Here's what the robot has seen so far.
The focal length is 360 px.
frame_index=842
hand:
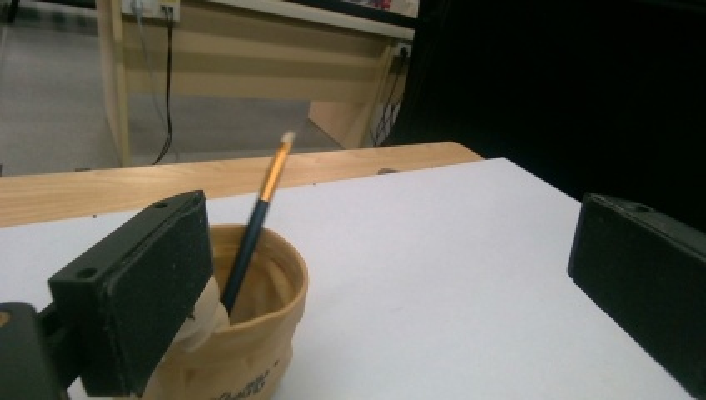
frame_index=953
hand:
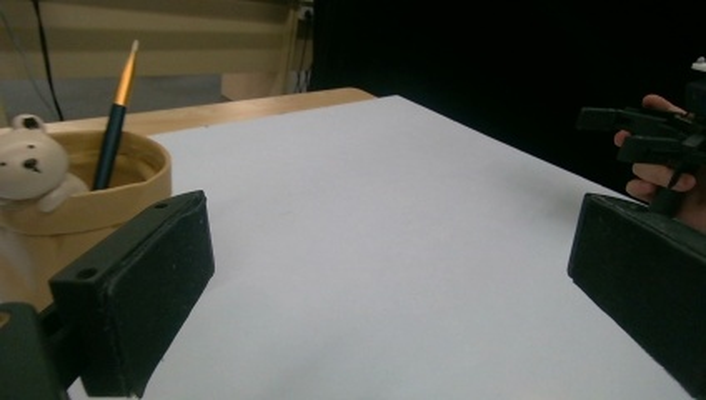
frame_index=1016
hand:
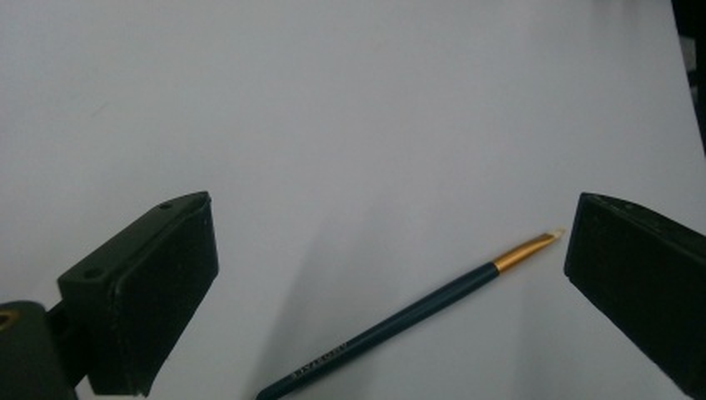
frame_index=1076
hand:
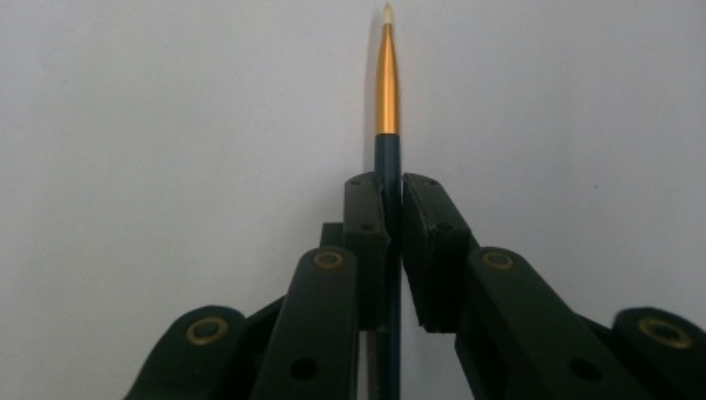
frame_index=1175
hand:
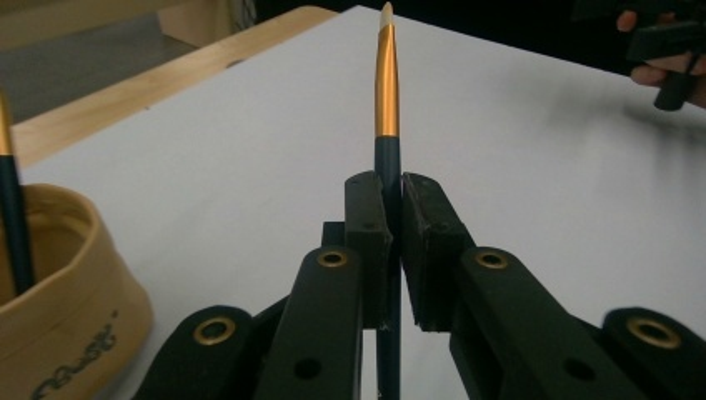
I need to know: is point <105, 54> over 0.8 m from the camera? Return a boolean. true
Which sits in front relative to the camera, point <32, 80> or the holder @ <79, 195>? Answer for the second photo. the holder @ <79, 195>
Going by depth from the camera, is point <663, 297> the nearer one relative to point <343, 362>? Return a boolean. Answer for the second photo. true
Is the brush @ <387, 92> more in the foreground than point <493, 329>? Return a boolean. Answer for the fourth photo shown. false
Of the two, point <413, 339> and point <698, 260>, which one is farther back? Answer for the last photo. point <698, 260>
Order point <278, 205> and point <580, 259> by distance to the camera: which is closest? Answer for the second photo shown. point <580, 259>
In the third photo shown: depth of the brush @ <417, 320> approximately 0.14 m
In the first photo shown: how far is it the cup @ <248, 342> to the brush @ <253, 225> approximately 0.06 m
